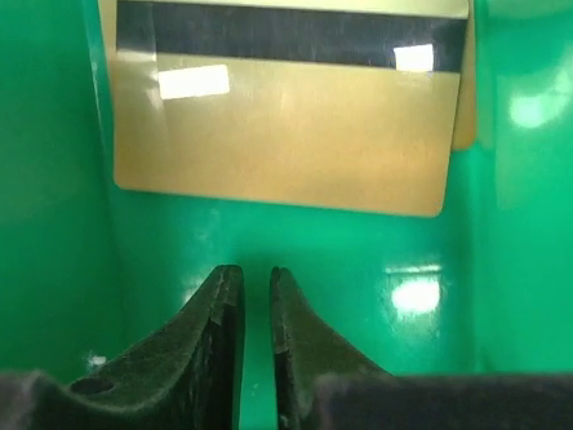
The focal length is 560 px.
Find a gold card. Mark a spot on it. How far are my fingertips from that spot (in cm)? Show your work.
Where the fingertips would meet: pixel (255, 279), depth: about 14.9 cm
Gold card: pixel (285, 81), depth: about 14.0 cm
Forward = object depth - fingertip depth = 14.0 - 14.9 = -0.9 cm
Right of the fingertips: about 0.8 cm
Down from the fingertips: about -5.0 cm
Total distance = sqrt(forward^2 + right^2 + down^2) = sqrt((-0.9)^2 + 0.8^2 + (-5.0)^2) = 5.1 cm
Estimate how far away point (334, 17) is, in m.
0.136
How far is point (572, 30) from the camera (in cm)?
8.7
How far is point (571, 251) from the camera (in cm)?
9.5
